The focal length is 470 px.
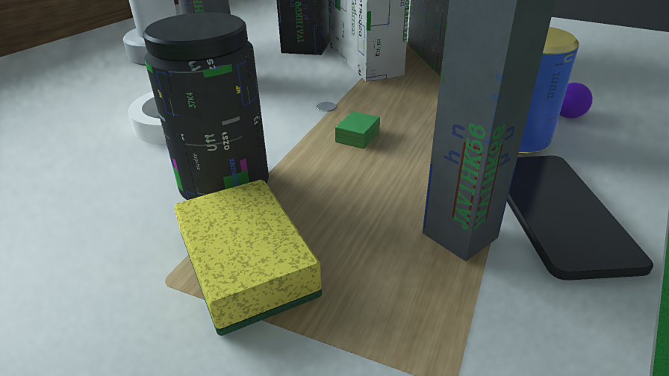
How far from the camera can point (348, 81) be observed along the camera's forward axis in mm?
637

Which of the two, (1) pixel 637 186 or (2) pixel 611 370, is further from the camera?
(1) pixel 637 186

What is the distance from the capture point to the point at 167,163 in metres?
0.47

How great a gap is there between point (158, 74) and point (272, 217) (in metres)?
0.13

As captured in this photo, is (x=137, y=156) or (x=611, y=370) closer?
(x=611, y=370)

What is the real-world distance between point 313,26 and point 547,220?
0.46 meters

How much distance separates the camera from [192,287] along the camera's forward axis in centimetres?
33.7

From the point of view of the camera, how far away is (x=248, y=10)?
3.097 ft

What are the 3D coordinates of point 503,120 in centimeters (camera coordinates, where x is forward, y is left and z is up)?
(29.1, -10.5, 4.2)

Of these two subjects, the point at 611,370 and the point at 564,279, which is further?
the point at 564,279

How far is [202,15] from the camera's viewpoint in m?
0.38

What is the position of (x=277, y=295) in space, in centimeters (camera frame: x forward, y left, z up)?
(30.5, 3.7, -7.0)

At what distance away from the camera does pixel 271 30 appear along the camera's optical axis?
0.83 meters

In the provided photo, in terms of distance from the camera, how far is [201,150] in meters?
0.37

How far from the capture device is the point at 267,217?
1.147 ft

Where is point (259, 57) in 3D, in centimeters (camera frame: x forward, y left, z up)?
(72.2, 11.5, 20.2)

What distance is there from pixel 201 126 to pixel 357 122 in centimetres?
18.8

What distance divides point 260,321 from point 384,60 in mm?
422

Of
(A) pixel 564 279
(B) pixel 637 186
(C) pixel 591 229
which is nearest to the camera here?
(A) pixel 564 279

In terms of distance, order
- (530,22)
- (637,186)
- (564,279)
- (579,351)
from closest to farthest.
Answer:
(530,22) < (579,351) < (564,279) < (637,186)

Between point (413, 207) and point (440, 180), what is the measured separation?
0.07 meters

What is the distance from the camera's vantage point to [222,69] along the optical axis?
0.34 metres

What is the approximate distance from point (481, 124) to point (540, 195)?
5.89 inches
